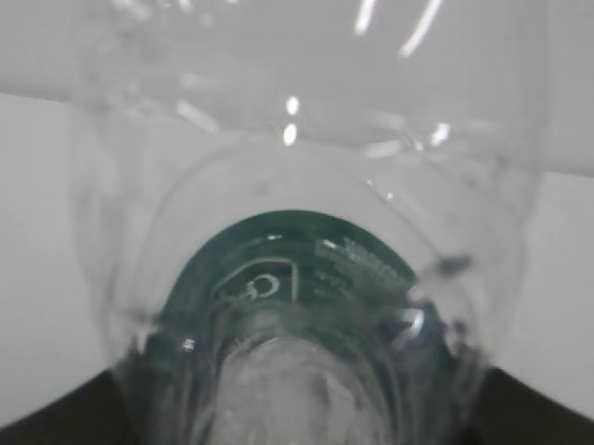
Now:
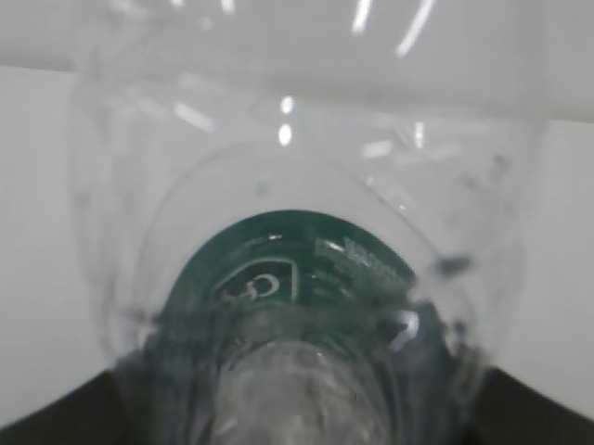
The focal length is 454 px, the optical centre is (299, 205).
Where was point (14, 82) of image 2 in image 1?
[47, 117]
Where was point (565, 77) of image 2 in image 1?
[527, 135]
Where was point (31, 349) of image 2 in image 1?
[80, 357]
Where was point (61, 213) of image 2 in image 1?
[97, 243]
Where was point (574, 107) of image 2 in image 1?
[535, 159]
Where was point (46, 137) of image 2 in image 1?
[79, 173]
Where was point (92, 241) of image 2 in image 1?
[123, 268]
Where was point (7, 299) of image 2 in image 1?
[58, 316]
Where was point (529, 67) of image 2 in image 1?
[496, 125]
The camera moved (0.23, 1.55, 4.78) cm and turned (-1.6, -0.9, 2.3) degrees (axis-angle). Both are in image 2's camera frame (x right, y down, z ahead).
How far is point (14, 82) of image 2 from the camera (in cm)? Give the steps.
Same point in image 1: (47, 117)
Lens distortion: small
Without the rotation = (47, 117) rotated by (1.6, 0.9, -2.3) degrees = (51, 115)
Disparity in x = 51 - 14 = 37 px
Pixels from centre = 51 - 299 = -248 px
Depth = (focal length * move right - pixels from centre * move ahead) / disparity = (454 * 0.23 - (-248) * 4.78) / 37 = (104.42 - (-1185.44)) / 37 = 1289.86 / 37 = 34.9 cm
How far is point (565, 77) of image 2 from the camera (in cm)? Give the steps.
Same point in image 1: (527, 135)
Lens distortion: small
Without the rotation = (527, 135) rotated by (1.6, 0.9, -2.3) degrees = (534, 112)
Disparity in y = 112 - 77 = 35 px
Pixels from centre = 112 - 205 = -93 px
Depth = (focal length * move down - pixels from centre * move ahead) / disparity = (454 * 1.55 - (-93) * 4.78) / 35 = (703.7 - (-444.54)) / 35 = 1148.24 / 35 = 32.8 cm
